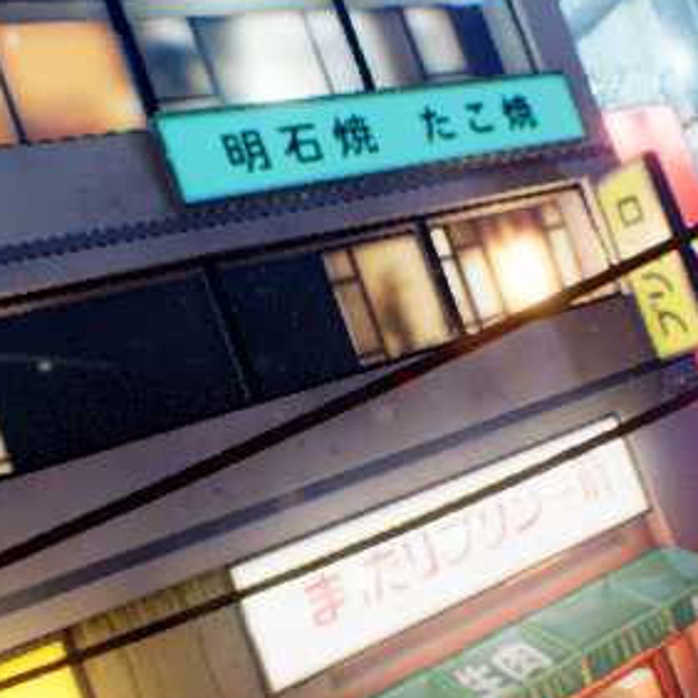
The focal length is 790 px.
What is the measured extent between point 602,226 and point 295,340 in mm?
4601

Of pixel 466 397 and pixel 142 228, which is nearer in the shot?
pixel 142 228

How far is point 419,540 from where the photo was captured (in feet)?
27.6

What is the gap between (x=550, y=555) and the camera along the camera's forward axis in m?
9.10

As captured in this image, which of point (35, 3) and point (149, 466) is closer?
point (149, 466)

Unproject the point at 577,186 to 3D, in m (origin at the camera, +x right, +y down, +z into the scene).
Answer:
(3.08, -2.10, 11.02)

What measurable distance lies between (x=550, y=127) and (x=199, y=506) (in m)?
6.85

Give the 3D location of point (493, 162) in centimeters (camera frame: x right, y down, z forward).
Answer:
(182, -227, 1033)

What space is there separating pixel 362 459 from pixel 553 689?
3.03m

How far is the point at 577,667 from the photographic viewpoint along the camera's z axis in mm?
7803

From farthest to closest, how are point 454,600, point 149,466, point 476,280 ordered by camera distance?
point 476,280
point 454,600
point 149,466

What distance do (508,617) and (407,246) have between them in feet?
15.3

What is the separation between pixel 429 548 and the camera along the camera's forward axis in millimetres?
8444

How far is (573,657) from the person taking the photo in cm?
783

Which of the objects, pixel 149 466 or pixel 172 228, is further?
pixel 172 228

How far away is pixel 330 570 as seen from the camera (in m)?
7.89

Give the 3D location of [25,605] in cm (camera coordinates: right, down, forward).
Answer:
(-276, 221, 652)

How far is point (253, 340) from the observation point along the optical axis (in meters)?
8.92

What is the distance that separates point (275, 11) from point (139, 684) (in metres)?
7.94

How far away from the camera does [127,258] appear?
25.8 feet

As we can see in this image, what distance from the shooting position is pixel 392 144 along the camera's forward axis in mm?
9603

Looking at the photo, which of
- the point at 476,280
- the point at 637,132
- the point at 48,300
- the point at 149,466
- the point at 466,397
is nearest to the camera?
the point at 149,466

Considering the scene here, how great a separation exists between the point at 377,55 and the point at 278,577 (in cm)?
950
